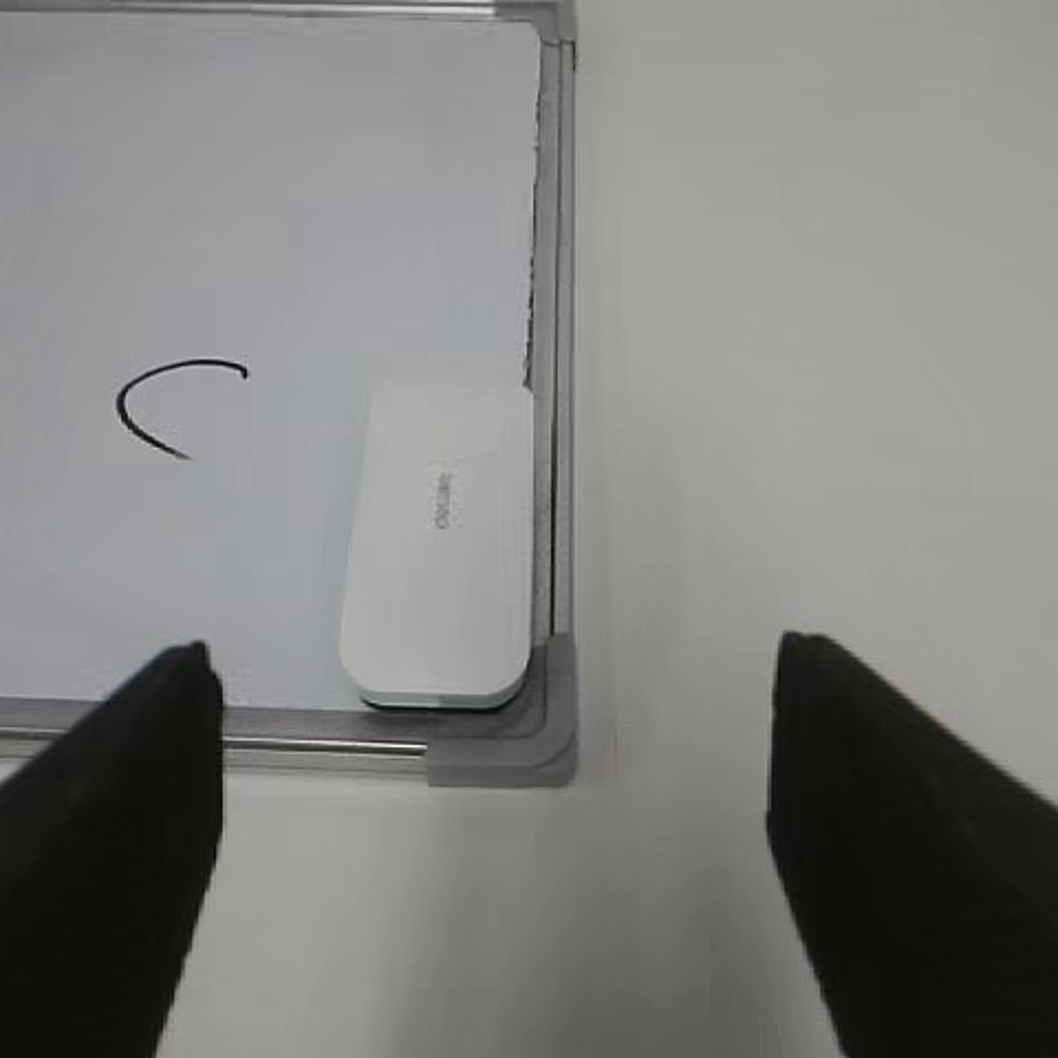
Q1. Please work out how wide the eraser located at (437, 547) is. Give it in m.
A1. I'd say 0.066 meters.

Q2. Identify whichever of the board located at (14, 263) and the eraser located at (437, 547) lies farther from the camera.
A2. The board is the farther one.

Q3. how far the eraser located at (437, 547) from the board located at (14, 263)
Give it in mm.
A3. About 259 millimeters, straight-line.

